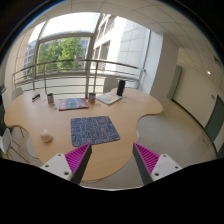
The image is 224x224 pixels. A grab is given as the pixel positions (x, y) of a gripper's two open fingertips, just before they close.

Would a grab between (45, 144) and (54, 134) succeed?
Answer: No

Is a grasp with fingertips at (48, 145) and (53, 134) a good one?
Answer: No

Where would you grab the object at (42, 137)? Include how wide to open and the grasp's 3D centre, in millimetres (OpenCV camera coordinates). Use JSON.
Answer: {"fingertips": [[41, 139], [51, 133]], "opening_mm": 90, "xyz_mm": [-401, 153, 402]}

